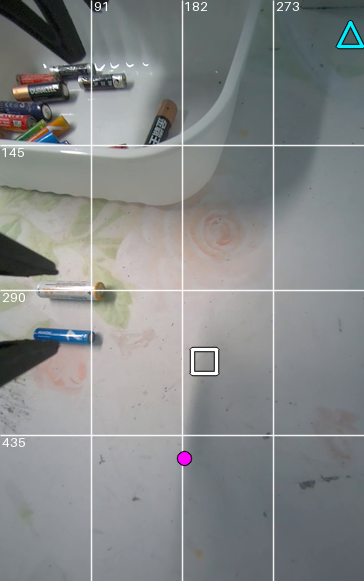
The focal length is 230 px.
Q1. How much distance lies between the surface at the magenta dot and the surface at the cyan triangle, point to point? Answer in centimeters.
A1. 35.6

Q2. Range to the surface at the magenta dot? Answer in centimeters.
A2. 14.8

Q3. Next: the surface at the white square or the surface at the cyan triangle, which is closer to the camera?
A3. surface at the white square

